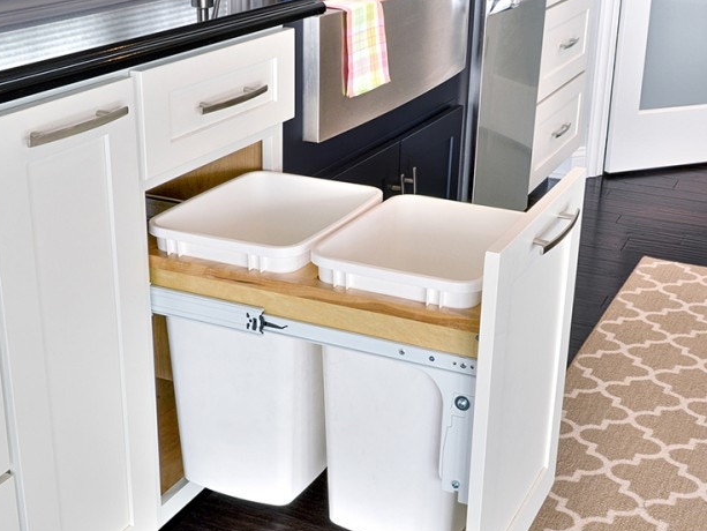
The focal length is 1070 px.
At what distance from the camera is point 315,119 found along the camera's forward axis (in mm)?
1985

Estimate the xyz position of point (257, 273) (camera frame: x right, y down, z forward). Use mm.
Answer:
(-140, 11, 1549)

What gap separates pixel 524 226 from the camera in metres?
1.42

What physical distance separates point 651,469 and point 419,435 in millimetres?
750

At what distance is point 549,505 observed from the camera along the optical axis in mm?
2032

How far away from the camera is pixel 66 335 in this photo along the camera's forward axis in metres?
1.41

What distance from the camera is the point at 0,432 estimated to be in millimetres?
1316

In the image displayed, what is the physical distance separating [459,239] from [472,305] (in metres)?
0.32

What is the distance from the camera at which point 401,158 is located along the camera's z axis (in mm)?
2410

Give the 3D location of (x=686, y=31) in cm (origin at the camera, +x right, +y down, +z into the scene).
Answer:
(127, -89, 415)

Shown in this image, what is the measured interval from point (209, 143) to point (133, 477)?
53 cm

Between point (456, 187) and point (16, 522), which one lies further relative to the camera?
point (456, 187)

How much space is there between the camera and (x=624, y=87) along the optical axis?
13.4ft

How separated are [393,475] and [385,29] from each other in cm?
91

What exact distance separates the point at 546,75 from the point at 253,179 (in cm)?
167

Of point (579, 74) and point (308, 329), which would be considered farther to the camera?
point (579, 74)

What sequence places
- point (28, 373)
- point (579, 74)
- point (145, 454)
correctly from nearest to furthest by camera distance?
point (28, 373)
point (145, 454)
point (579, 74)

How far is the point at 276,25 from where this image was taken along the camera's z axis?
1.80 metres

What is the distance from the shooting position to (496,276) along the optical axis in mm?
1333

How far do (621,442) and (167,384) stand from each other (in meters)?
0.98

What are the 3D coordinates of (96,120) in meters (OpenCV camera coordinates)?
(-0.34, -0.19, 1.39)

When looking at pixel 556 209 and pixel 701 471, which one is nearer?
pixel 556 209

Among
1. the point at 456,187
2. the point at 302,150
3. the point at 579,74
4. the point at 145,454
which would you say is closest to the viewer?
the point at 145,454
